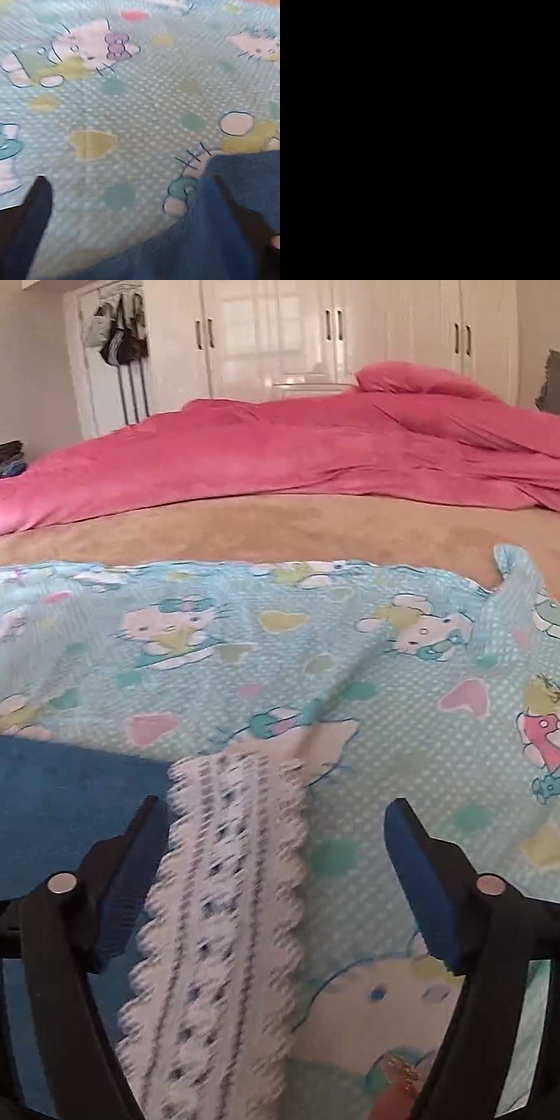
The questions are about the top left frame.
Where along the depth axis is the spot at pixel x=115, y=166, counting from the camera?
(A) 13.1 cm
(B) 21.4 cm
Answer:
(B) 21.4 cm
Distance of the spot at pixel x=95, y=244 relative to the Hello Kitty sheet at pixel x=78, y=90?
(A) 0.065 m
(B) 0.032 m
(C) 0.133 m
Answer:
(C) 0.133 m
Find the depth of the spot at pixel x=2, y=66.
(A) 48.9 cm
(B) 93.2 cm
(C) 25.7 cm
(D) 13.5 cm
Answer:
(C) 25.7 cm
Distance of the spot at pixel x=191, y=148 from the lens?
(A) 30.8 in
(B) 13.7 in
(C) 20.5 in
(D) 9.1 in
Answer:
(D) 9.1 in
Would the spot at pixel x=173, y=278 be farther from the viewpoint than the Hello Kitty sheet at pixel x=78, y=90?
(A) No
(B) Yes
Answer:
(A) No
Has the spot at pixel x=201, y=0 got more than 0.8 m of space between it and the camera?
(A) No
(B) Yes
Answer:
(A) No
